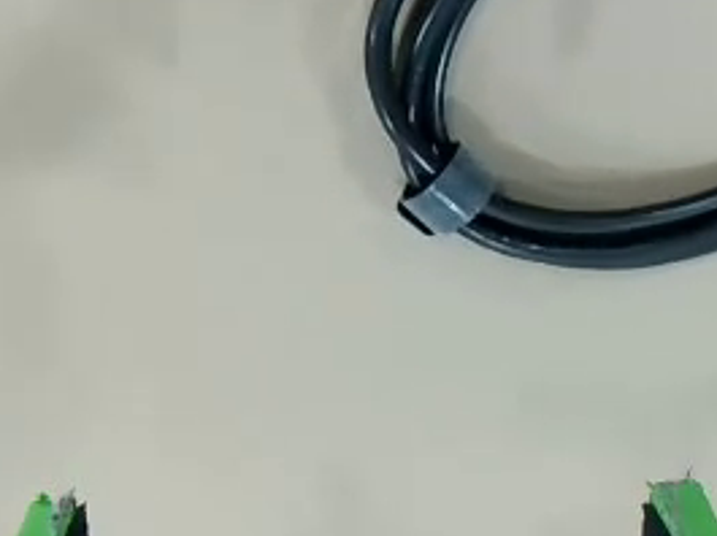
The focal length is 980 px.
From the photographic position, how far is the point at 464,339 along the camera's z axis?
26.0 cm

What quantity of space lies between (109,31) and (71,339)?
0.283 feet

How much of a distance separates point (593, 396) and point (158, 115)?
0.461ft

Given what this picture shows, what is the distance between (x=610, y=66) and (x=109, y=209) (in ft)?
0.423

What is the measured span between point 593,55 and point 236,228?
98mm

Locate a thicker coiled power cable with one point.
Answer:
[696, 39]

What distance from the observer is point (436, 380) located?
10.45 inches

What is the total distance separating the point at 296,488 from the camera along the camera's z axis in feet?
0.926

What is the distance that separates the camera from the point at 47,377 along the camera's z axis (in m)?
0.265

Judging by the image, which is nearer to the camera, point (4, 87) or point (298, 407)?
point (4, 87)

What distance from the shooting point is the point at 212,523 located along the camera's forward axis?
288 mm

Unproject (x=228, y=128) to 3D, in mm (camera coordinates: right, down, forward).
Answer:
(-31, -34, 234)

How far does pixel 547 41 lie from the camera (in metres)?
0.224

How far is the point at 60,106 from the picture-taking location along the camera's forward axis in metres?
0.231

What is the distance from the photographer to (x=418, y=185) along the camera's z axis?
22.8 cm

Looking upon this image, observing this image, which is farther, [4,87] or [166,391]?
[166,391]

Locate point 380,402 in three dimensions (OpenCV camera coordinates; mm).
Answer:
(6, 37, 268)

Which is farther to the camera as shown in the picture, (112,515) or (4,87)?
(112,515)
